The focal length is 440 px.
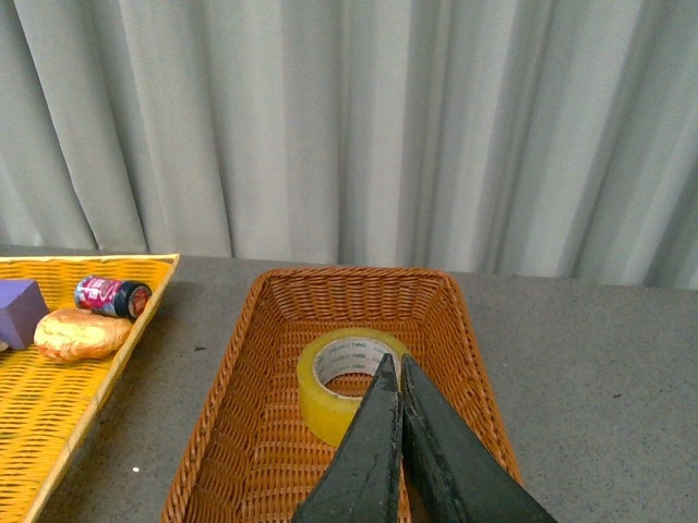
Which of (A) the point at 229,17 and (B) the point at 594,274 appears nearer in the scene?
(A) the point at 229,17

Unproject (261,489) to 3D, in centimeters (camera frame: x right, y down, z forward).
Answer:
(-7.2, 18.2, 35.2)

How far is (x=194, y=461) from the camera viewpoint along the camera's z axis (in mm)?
315

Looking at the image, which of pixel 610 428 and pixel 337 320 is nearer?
pixel 610 428

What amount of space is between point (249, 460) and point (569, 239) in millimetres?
531

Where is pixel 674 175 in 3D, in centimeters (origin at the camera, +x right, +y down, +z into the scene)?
(42.1, -11.8, 55.7)

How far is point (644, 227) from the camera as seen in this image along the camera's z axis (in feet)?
1.974

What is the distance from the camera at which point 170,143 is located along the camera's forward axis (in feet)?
1.935

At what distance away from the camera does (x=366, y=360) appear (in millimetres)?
446

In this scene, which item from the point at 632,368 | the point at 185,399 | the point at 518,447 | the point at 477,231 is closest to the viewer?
the point at 518,447

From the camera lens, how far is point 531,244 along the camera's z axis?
0.660 m

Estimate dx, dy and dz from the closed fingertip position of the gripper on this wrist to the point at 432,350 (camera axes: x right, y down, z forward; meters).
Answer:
(0.085, 0.071, 0.388)

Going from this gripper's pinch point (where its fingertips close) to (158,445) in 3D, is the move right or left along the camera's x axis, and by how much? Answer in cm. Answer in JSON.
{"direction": "left", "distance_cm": 18.6}

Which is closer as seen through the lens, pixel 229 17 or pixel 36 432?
pixel 36 432

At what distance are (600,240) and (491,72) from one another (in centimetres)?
31.6

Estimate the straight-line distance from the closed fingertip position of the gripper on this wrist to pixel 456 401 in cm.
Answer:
33.2

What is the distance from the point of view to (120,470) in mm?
379

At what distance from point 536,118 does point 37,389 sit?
2.240 ft

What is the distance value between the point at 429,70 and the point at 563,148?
0.682 feet

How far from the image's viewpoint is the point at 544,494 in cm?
36.3

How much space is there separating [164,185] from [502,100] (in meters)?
0.479

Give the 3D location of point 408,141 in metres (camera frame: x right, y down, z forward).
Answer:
(0.078, -0.166, 0.573)

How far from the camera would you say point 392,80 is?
53.6 centimetres

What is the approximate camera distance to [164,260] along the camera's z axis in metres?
0.577

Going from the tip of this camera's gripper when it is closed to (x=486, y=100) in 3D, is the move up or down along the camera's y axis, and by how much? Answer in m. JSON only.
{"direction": "up", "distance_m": 0.234}

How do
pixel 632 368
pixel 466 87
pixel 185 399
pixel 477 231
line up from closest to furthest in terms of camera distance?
pixel 185 399
pixel 632 368
pixel 466 87
pixel 477 231

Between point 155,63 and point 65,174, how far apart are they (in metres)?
0.247
